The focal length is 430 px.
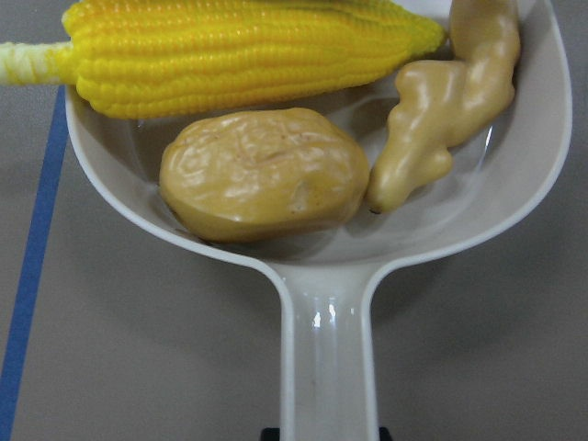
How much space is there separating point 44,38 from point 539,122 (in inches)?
10.25

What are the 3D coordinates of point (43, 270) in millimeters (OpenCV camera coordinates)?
(-124, 24, 212)

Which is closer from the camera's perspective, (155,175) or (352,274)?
(352,274)

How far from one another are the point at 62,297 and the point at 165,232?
0.093 meters

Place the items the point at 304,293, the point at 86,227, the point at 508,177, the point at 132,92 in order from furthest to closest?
the point at 86,227, the point at 508,177, the point at 132,92, the point at 304,293

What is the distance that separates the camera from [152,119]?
211 mm

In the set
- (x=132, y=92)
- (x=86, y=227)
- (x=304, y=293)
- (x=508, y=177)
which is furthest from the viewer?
(x=86, y=227)

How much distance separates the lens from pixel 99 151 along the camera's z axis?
6.96 inches

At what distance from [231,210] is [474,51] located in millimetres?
142

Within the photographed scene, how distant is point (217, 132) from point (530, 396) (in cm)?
18.8

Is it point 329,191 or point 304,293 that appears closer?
point 304,293

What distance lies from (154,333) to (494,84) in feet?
0.656

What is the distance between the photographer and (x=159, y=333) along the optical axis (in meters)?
0.206

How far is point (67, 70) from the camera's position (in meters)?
0.164

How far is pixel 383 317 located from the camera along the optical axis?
20.9 cm

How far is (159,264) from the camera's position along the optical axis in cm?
21.3

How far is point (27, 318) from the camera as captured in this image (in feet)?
0.679

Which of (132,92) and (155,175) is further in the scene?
(155,175)

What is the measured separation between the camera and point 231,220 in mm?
166

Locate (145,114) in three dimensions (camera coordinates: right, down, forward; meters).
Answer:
(-0.062, -0.045, 0.178)

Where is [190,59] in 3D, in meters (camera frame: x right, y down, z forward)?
(-0.042, -0.066, 0.172)

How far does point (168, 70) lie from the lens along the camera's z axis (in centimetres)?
17.0

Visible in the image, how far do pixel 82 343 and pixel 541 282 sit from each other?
227 millimetres
